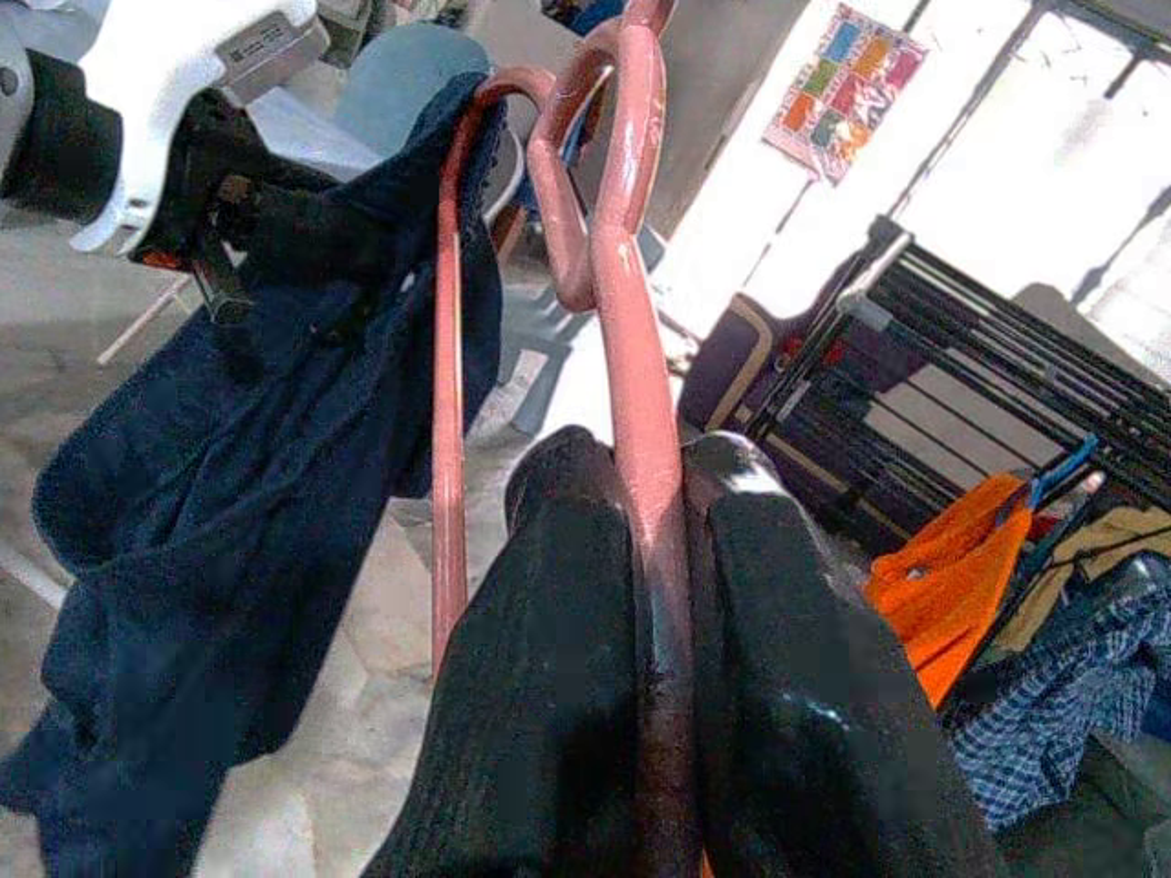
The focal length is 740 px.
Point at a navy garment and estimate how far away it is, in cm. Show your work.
Pixel: (209, 507)
Edges: (117, 392), (372, 533)
Span in the image = sqrt((372 - 117)^2 + (533 - 392)^2) = 291 px
Real span: about 12.3 cm
Depth = focal length * real span / span in the image = 740 * 12.3 / 291 = 31.3 cm
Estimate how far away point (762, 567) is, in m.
0.065
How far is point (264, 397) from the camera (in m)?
0.302
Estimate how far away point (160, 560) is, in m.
0.298
